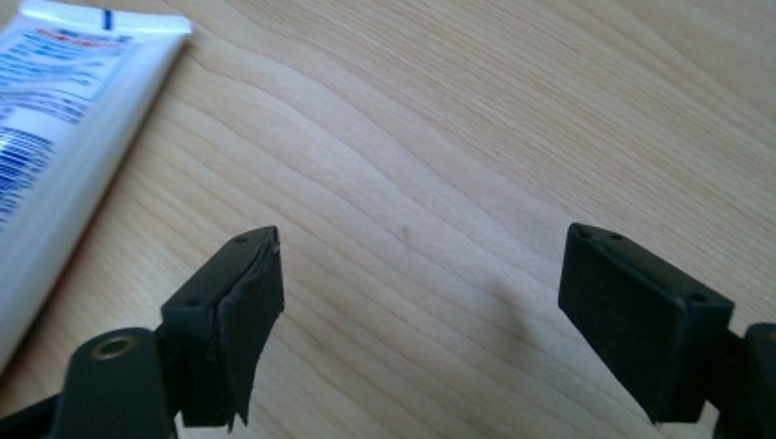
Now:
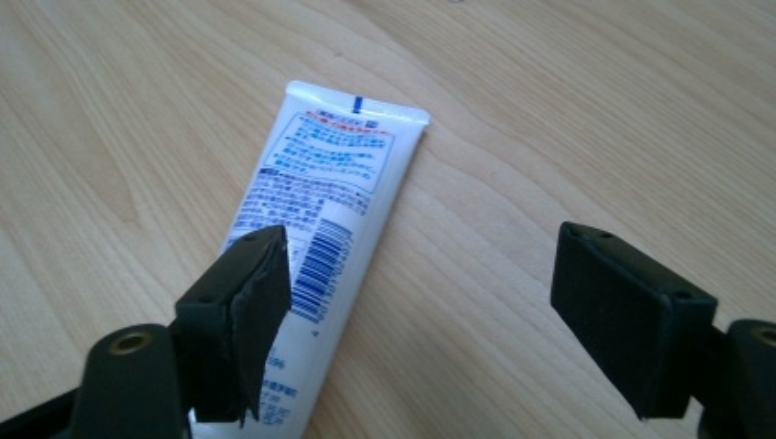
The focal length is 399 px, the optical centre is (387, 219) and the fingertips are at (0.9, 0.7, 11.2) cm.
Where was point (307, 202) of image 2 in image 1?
out of view
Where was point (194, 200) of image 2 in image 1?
out of view
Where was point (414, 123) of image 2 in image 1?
[171, 31]
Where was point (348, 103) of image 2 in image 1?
[98, 19]
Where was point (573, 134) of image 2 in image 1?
[362, 28]
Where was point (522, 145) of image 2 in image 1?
[304, 45]
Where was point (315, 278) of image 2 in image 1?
out of view
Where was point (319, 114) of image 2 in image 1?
[57, 32]
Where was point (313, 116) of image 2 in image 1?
[47, 34]
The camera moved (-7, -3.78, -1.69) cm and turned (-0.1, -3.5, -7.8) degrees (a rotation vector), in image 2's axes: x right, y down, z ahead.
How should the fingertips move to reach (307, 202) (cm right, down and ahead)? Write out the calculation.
Match in image 1: out of view, so can't triangulate
Estimated depth: about 13.1 cm
Right of the camera = (x - centre x) * depth / focal length = (307 - 387) * 13.1 / 399 = -2.6 cm
Down from the camera = (y - centre y) * depth / focal length = (202 - 219) * 13.1 / 399 = -0.6 cm
Offset = (right, down, depth) - fingertips = (-2.6, -0.6, 13.1) - (0.9, 0.7, 11.2) = (-3.5, -1.3, 1.9) cm
Is that point where the fingertips would close? no
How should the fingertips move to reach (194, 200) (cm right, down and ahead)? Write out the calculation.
Match in image 1: out of view, so can't triangulate
Estimated depth: about 15.8 cm
Right of the camera = (x - centre x) * depth / focal length = (194 - 387) * 15.8 / 399 = -7.6 cm
Down from the camera = (y - centre y) * depth / focal length = (200 - 219) * 15.8 / 399 = -0.8 cm
Offset = (right, down, depth) - fingertips = (-7.6, -0.8, 15.8) - (0.9, 0.7, 11.2) = (-8.5, -1.5, 4.6) cm
Is that point where the fingertips would close? no
